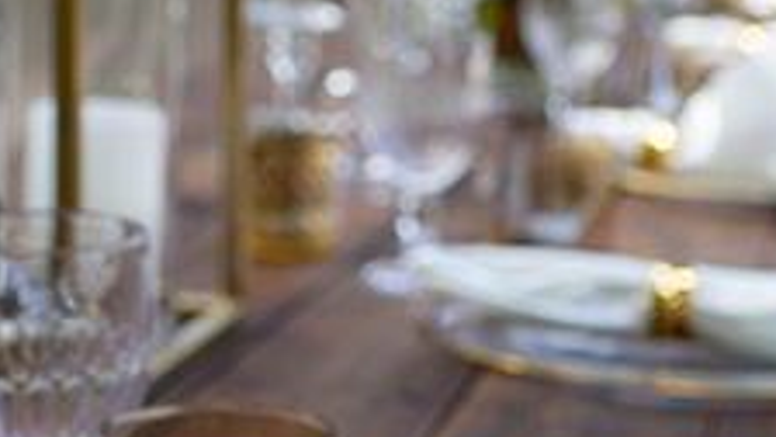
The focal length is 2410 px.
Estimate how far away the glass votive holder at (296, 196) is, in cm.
191.4
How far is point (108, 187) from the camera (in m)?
1.546
